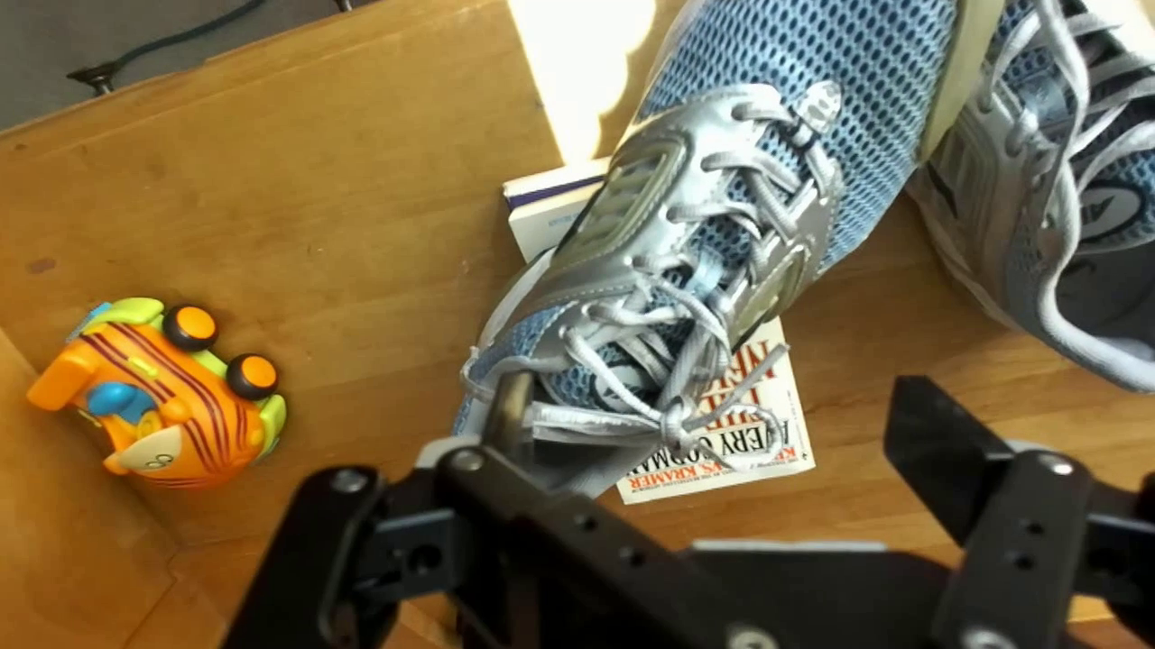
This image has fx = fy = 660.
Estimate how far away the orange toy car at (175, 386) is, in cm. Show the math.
Physical size ≈ 9.4 cm
Opposite edges: (108, 471), (217, 335)
Size in pixels = √((217 - 108)² + (471 - 335)²) = 174 px
Distance = focal length · physical size / size in pixels = 660 · 9.4 / 174 = 35.7 cm
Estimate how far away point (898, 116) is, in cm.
20.4
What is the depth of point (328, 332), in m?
0.39
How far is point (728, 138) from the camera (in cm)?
19.7
